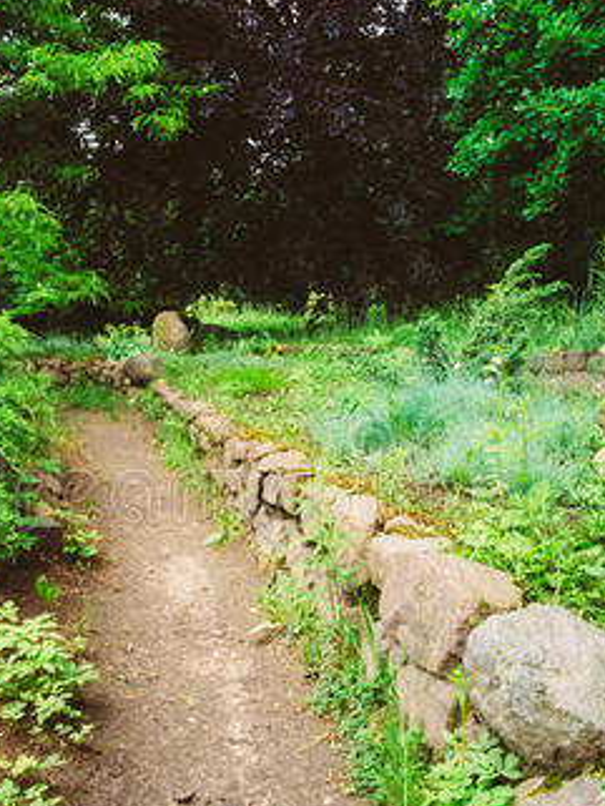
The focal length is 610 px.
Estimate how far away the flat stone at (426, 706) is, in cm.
210.2
